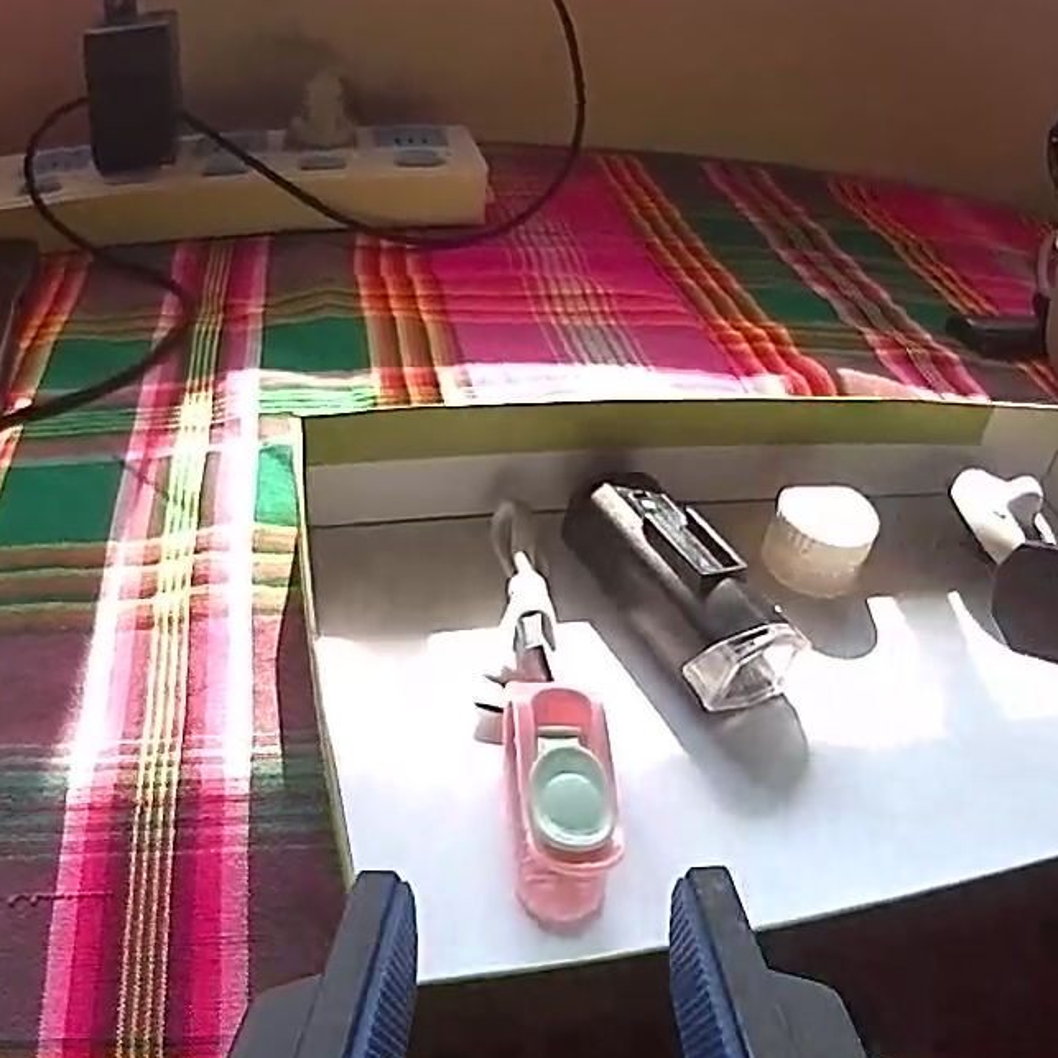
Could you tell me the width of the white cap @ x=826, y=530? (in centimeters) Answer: 2.6 centimeters.
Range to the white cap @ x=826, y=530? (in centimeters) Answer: 25.0 centimeters.
